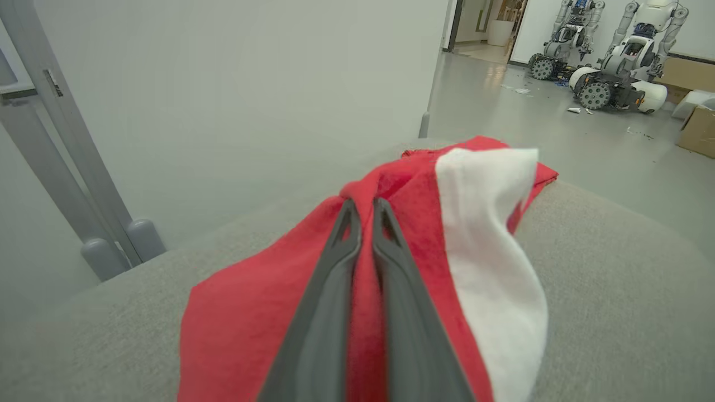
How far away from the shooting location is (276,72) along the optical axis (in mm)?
546

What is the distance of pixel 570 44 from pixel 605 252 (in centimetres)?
376.9

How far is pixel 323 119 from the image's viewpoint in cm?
69.1

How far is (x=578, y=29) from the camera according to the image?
2.814 metres

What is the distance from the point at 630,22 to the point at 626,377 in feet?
12.678

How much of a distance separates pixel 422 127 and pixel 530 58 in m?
3.204

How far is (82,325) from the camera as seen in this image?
0.196 m

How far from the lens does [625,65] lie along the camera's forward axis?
2.340 meters

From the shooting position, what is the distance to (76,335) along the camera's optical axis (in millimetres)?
190

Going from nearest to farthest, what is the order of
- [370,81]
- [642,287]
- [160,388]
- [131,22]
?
[160,388], [642,287], [131,22], [370,81]

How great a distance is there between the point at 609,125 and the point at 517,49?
77.01 inches

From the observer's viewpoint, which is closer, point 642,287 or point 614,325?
point 614,325

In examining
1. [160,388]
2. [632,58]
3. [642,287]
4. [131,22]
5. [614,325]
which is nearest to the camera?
[160,388]

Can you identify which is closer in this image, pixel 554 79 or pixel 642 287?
pixel 642 287

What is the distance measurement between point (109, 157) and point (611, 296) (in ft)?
2.199

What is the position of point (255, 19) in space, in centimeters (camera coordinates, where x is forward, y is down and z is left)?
(47.3, -30.8, 18.1)

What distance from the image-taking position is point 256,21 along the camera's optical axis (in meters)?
0.475

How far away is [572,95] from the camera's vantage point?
280.5 cm

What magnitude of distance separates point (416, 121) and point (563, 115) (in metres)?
1.971

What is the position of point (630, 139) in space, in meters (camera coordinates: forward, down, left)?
(1.890, -0.387, -1.985)

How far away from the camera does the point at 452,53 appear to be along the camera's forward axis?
4172 mm

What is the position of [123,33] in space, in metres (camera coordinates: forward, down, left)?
(0.357, -0.220, 0.324)
